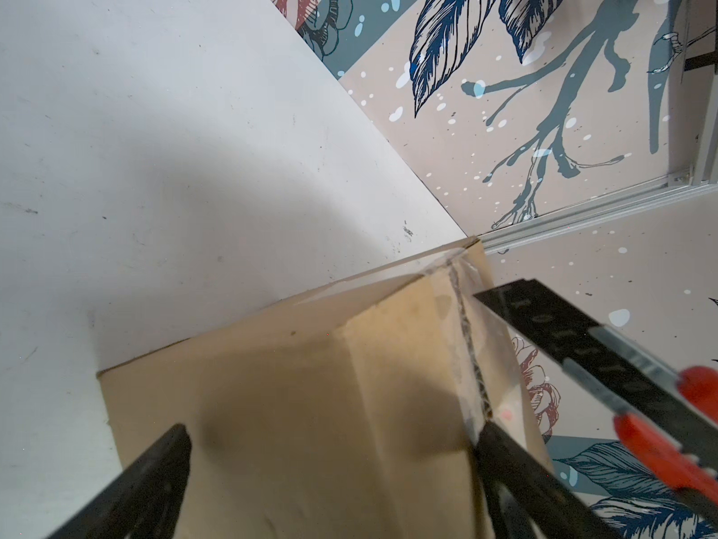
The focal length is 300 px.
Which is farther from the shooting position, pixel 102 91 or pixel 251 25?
pixel 251 25

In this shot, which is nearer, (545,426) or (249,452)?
(249,452)

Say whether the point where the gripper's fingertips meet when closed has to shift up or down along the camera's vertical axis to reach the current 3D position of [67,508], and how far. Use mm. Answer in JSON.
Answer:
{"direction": "down", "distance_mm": 52}

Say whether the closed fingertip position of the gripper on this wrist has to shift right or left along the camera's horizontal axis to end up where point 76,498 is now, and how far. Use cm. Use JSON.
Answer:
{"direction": "left", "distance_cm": 12.0}

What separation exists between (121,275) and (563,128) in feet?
2.25

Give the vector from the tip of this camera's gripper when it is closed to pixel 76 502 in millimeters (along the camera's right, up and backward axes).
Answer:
(-120, -51, -34)

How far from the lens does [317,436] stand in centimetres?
6.6

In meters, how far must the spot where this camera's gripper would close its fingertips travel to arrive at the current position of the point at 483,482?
0.05

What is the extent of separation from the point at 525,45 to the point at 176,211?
1.693ft

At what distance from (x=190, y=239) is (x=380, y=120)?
43.5cm

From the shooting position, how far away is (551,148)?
60.8 cm

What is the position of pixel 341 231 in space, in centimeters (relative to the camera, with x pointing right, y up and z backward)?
(-2.2, 4.1, -35.2)

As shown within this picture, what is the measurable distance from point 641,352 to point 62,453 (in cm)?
22.5

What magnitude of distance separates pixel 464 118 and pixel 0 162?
23.15 inches

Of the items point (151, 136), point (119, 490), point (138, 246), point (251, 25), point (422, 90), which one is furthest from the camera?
point (422, 90)

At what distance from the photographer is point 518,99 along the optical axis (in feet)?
1.71

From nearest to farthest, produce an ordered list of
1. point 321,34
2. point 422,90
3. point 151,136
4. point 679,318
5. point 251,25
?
1. point 151,136
2. point 251,25
3. point 321,34
4. point 422,90
5. point 679,318

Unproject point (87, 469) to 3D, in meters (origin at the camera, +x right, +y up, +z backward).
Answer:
(-0.129, -0.089, -0.134)

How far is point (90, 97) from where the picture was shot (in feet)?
0.55

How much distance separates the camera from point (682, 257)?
617mm

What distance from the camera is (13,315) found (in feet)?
0.41

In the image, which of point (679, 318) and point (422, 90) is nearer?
point (422, 90)

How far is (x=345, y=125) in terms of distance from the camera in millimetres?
419

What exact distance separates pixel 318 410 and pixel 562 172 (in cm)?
75.8

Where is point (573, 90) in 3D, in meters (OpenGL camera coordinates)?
(0.338, 0.267, -0.510)

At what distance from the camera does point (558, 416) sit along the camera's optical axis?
2.125ft

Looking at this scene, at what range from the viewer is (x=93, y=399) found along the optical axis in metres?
0.14
